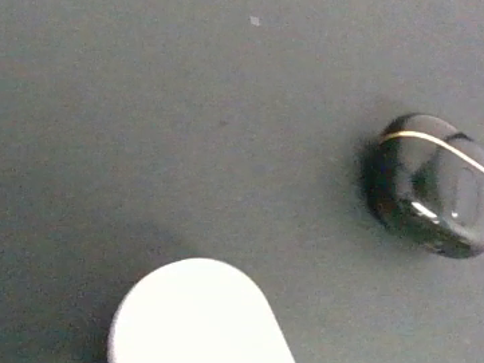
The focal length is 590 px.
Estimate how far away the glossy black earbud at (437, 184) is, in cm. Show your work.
Physical span ≈ 4.0 cm
Edge pixels: (411, 238), (462, 133)
Apparent span = √((462 − 411)² + (238 − 133)²) = 117 px
Depth = focal length × physical span ÷ apparent span = 590 × 4.0 ÷ 117 = 20.2 cm
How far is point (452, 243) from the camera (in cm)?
18.9
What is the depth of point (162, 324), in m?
0.126
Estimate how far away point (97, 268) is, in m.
0.136
